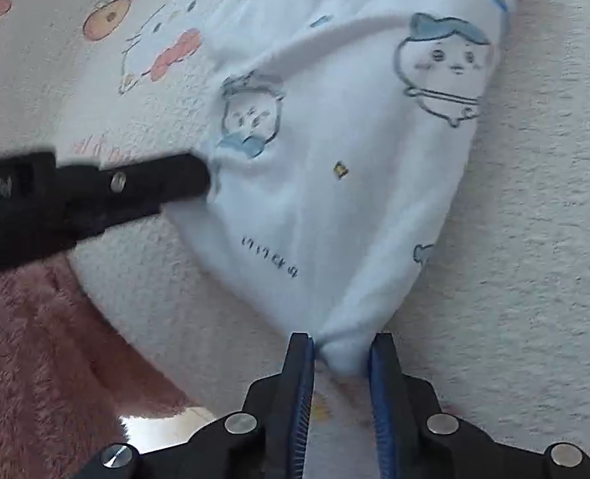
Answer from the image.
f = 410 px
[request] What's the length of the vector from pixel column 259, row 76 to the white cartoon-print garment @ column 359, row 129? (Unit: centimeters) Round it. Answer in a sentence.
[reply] A straight line from pixel column 259, row 76 to the white cartoon-print garment @ column 359, row 129 would be 5 centimeters long.
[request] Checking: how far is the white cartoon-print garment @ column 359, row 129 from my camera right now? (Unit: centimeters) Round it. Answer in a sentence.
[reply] The white cartoon-print garment @ column 359, row 129 is at a depth of 11 centimeters.
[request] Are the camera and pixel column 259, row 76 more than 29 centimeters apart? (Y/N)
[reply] N.
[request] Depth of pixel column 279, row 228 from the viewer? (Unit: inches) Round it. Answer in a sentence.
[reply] The estimated depth of pixel column 279, row 228 from the camera is 5 inches.
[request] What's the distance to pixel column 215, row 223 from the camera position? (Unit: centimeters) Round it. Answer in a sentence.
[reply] Seen from the camera, pixel column 215, row 223 lies at a depth of 14 centimeters.
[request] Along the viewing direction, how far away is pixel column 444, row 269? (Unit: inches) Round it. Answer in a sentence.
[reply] In camera coordinates, pixel column 444, row 269 has a depth of 5 inches.
